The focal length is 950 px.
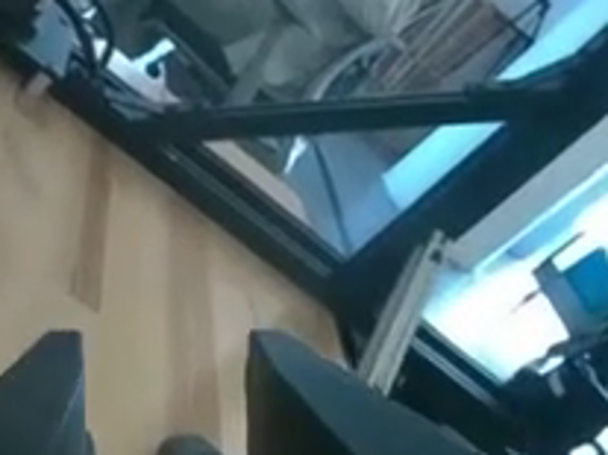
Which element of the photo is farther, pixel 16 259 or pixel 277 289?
pixel 277 289

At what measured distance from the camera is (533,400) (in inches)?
35.69

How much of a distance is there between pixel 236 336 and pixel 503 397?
0.36 meters

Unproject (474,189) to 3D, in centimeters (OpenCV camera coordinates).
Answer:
(12.3, -3.0, 76.2)

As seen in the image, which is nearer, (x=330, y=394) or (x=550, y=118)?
(x=330, y=394)

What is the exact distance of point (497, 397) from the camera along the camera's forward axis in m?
0.90

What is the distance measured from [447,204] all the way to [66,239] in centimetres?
32.8

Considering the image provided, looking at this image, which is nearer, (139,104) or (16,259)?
(16,259)

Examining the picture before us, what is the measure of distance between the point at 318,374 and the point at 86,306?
43.7 centimetres

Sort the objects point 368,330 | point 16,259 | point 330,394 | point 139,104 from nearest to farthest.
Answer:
point 330,394, point 16,259, point 139,104, point 368,330

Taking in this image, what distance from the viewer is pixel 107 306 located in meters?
0.53

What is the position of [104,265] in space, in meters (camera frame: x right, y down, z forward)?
(-0.120, 0.023, 0.561)

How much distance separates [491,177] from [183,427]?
0.35 meters

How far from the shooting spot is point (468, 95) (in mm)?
735

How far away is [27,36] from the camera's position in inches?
25.60

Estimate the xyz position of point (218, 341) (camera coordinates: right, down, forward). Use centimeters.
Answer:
(-5.6, 7.2, 60.9)

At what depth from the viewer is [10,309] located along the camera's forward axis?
17.97 inches

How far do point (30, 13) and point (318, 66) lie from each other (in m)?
1.69

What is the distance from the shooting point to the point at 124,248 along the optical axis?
1.961ft

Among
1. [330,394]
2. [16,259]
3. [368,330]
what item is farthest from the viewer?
[368,330]

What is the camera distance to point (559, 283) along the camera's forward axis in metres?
4.42

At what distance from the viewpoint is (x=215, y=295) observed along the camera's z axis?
0.66 meters

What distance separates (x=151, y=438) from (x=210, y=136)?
29.9 centimetres
